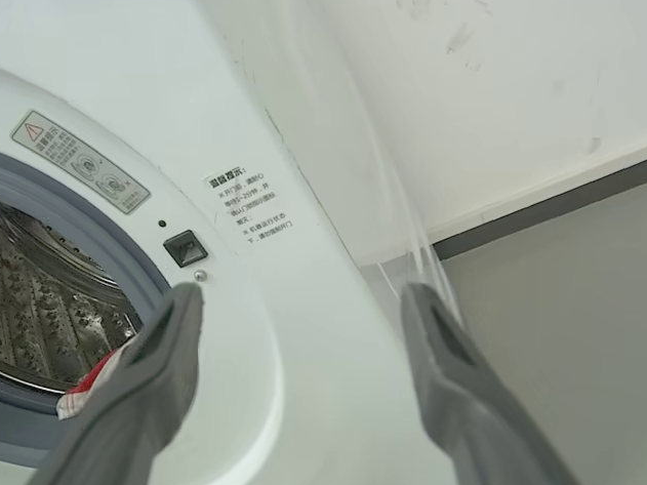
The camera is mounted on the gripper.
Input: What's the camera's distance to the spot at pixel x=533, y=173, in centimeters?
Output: ~92.0 centimeters
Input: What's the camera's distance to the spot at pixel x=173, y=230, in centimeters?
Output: ~32.5 centimeters
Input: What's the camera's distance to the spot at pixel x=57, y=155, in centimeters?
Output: ~30.1 centimeters
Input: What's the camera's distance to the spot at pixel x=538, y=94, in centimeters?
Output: ~84.8 centimeters
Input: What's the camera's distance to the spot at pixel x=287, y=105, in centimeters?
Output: ~31.2 centimeters
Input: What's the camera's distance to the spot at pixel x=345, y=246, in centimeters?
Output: ~30.9 centimeters
